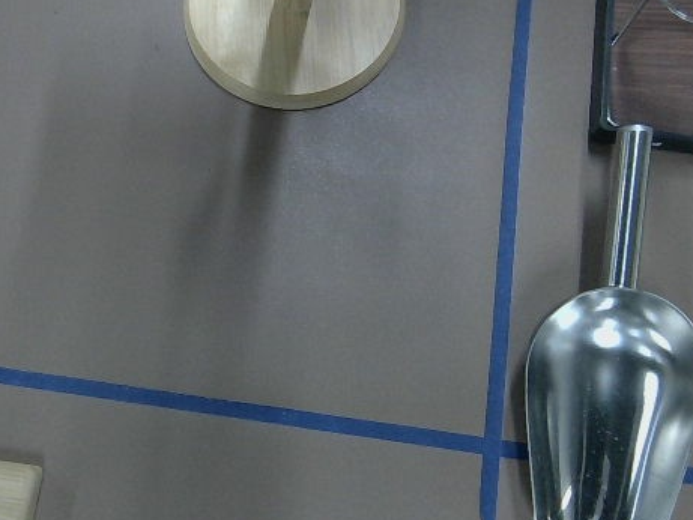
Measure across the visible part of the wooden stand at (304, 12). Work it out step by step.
True size: about 14.7 cm
Opposite edges: (185, 12), (403, 12)
Apparent size = 403 - 185 = 218 px
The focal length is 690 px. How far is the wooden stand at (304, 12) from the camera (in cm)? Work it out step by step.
Distance = focal length * true size / apparent size = 690 * 14.7 / 218 = 46.5 cm
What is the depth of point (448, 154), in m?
0.454
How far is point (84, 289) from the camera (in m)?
0.441
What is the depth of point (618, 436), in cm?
37.9
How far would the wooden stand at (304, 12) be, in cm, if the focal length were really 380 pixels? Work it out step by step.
Distance = focal length * true size / apparent size = 380 * 14.7 / 218 = 25.6 cm
